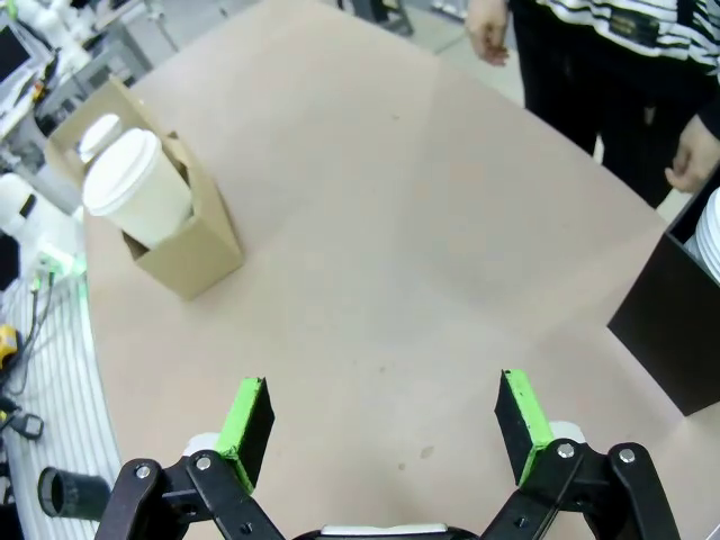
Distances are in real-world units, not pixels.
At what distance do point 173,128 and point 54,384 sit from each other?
1.802 feet

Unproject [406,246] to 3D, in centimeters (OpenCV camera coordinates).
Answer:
(4.5, -3.0, 39.1)

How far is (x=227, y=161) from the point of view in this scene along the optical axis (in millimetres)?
533

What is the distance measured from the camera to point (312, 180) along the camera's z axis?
1.533 ft

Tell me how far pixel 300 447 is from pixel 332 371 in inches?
2.83

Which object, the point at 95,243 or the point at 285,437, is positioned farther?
the point at 95,243

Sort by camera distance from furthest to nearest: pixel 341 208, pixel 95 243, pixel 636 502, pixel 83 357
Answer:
pixel 83 357
pixel 95 243
pixel 341 208
pixel 636 502

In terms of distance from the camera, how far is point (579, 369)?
0.961ft

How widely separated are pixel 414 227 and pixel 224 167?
0.29m

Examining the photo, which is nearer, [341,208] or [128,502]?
[128,502]

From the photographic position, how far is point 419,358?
0.34 meters

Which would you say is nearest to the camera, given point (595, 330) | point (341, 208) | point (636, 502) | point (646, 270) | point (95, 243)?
point (636, 502)

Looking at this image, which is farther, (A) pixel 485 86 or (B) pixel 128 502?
(A) pixel 485 86

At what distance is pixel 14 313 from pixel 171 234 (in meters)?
0.83

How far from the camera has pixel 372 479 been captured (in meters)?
0.30

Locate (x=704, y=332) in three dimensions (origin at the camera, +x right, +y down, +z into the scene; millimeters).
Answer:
(212, 33, 186)

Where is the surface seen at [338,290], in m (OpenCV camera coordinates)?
(-0.020, 0.012, 0.390)

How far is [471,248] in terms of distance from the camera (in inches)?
14.60

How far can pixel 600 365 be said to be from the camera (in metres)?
0.29

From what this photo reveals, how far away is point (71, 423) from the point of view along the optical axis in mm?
583

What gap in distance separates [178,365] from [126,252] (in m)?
0.22

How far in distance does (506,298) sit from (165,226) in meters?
0.32

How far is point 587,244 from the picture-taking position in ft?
1.11
